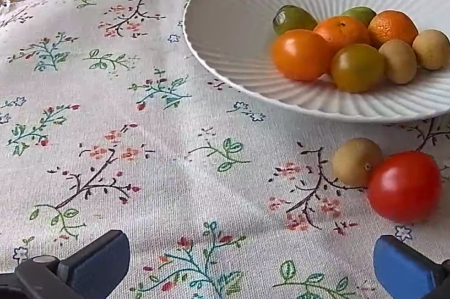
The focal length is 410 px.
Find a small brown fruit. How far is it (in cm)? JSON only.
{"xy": [357, 160], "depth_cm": 19.9}
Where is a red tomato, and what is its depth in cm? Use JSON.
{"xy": [405, 186], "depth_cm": 17.9}
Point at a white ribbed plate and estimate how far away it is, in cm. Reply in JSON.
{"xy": [232, 42], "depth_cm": 25.8}
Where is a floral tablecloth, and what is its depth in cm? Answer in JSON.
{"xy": [99, 152], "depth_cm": 22.5}
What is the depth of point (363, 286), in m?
0.17
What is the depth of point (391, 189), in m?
0.18
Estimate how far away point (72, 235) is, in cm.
18.6
